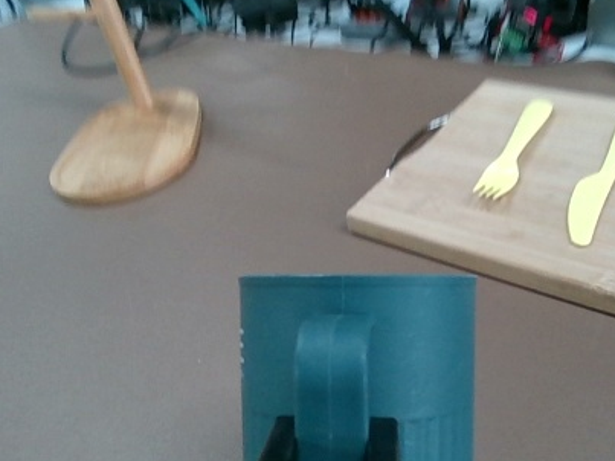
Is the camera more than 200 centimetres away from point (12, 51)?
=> no
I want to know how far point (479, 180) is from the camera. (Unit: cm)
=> 42.2 centimetres
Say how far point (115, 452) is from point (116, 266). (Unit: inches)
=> 6.8 inches
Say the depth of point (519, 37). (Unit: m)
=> 0.650 metres
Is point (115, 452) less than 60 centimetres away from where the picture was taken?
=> yes
